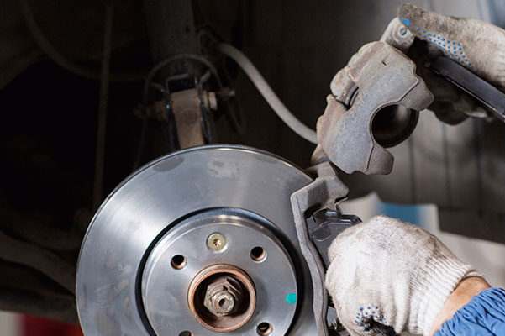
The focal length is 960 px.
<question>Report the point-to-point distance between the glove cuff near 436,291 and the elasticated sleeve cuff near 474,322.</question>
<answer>Around 6 cm.</answer>
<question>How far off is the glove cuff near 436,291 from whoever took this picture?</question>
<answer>It's 100 cm away.</answer>
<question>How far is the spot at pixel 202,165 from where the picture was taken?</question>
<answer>Around 98 cm.</answer>
